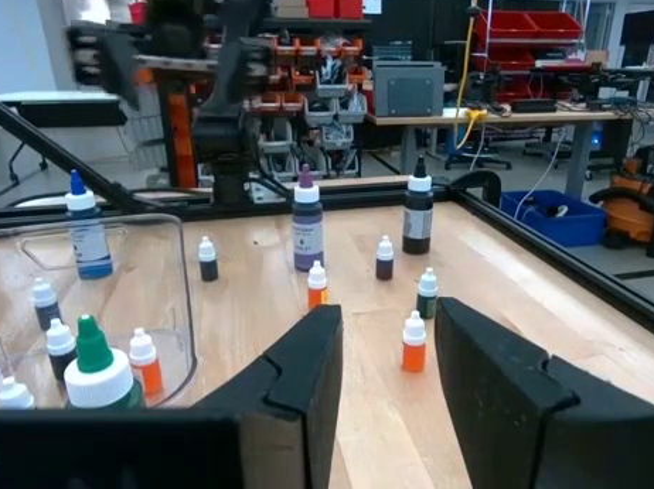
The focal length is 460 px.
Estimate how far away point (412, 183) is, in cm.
54.6
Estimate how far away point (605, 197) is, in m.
2.658
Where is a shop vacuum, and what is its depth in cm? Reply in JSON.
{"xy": [649, 198], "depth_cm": 242.8}
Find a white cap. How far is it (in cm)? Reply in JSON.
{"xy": [142, 352], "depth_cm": 32.3}
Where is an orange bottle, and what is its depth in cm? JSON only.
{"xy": [319, 293], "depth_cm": 44.0}
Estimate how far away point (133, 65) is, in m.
0.404
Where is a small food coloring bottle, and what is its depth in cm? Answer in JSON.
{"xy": [414, 332], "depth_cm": 35.2}
